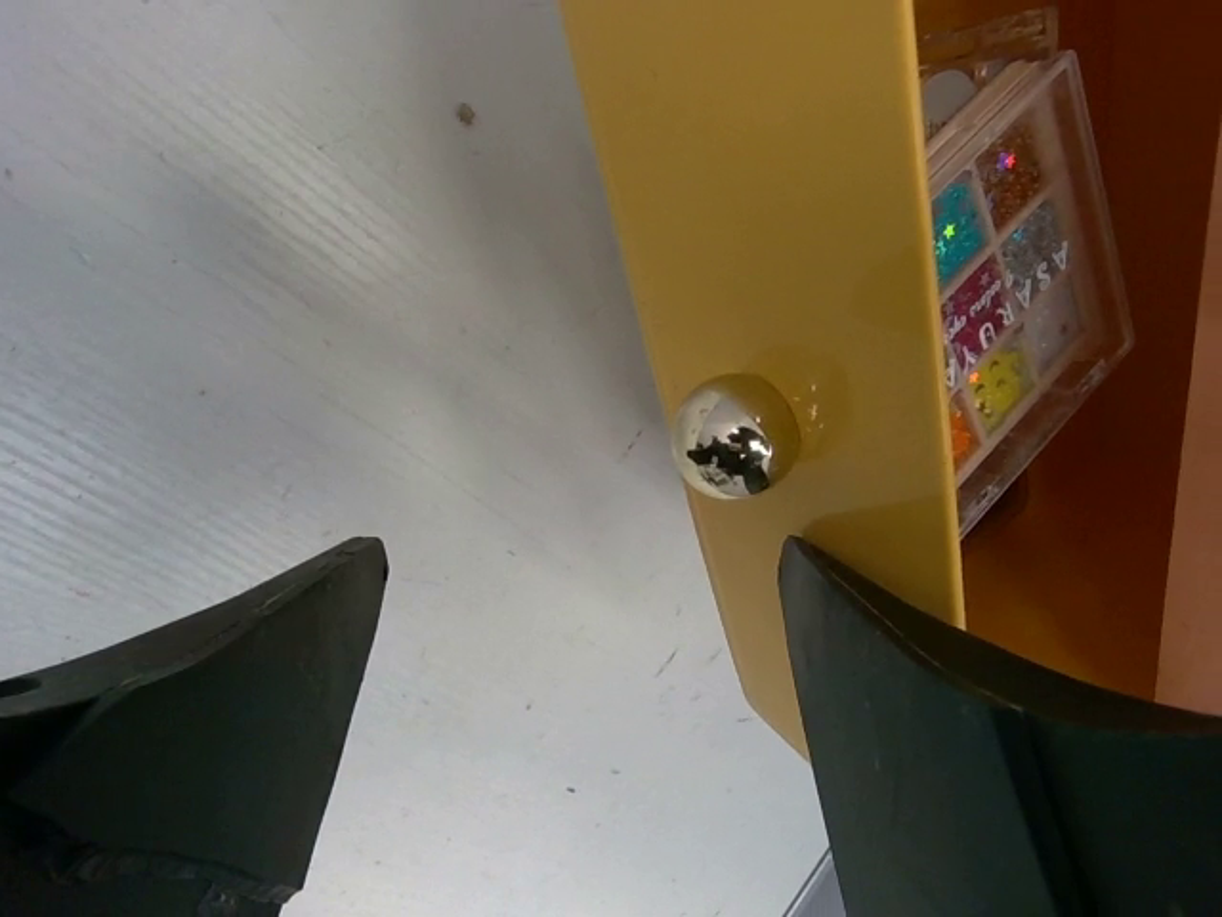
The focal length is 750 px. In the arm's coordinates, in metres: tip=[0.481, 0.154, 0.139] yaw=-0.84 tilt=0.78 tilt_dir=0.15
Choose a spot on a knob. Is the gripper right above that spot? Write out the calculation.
Knob: pixel (736, 440)
Where the gripper would land: (426, 437)
Gap right in the picture ≈ 0.017 m
Gap up in the picture ≈ 0.026 m
Picture right, in the arm's axes = (cos(yaw), sin(yaw)) = (cos(-0.84), sin(-0.84)) = (0.667, -0.745)
Picture up, in the arm's axes = (-sin(yaw), cos(yaw)) = (0.745, 0.667)
Move = gap right × picture right + gap up × picture up = 0.017 × (0.667, -0.745) + 0.026 × (0.745, 0.667) = (0.031, 0.005) m
New position = tip + move = (0.481, 0.154) + (0.031, 0.005) = (0.512, 0.159) m
Distance to move = √(0.031² + 0.005²) = 0.031 m
Lined up (within 0.02 m)? 0.031 ≥ 0.02, so no
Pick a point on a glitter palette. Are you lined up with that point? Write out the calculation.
Glitter palette: pixel (1037, 329)
Where the gripper would land: (426, 437)
Gap right in the picture ≈ 0.105 m
Gap up in the picture ≈ 0.043 m
Picture right, in the arm's axes = (cos(yaw), sin(yaw)) = (cos(-0.84), sin(-0.84)) = (0.667, -0.745)
Picture up, in the arm's axes = (-sin(yaw), cos(yaw)) = (0.745, 0.667)
Move = gap right × picture right + gap up × picture up = 0.105 × (0.667, -0.745) + 0.043 × (0.745, 0.667) = (0.102, -0.050) m
New position = tip + move = (0.481, 0.154) + (0.102, -0.050) = (0.583, 0.104) m
Distance to move = √(0.102² + (-0.050)²) = 0.114 m
Lined up (within 0.02 m)? 0.114 ≥ 0.02, so no
